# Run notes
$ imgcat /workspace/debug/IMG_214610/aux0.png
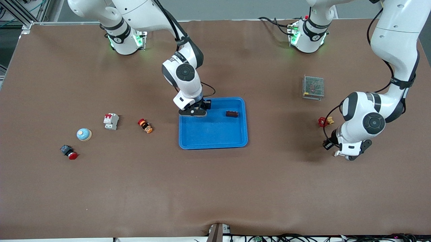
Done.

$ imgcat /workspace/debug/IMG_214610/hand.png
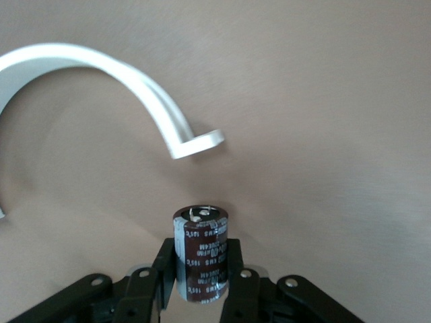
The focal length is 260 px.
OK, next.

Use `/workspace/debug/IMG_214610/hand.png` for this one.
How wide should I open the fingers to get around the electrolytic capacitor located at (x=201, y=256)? 2.7 cm
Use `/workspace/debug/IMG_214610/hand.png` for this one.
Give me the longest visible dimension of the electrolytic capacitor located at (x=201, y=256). 5.3 cm
